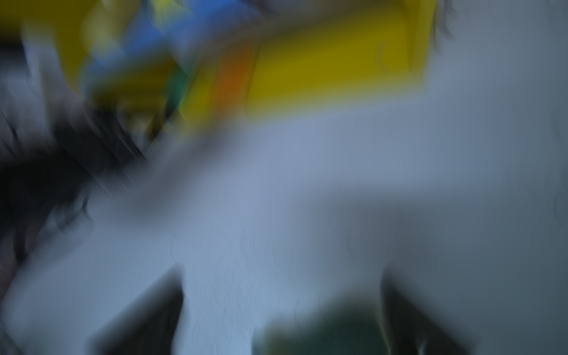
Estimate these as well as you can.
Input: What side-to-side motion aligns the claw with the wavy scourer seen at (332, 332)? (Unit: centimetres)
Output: 3.9 cm to the right
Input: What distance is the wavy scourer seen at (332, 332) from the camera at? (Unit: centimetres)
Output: 15.5 cm
